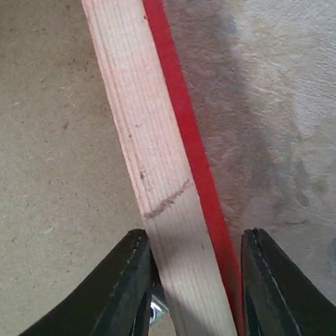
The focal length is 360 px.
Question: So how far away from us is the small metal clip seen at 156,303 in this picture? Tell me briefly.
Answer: Roughly 9.3 centimeters from the viewpoint.

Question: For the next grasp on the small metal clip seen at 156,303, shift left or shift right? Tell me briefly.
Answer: Left, judging by the image.

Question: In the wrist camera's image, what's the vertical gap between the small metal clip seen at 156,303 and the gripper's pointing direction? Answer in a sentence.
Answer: Go 1.0 centimeters down.

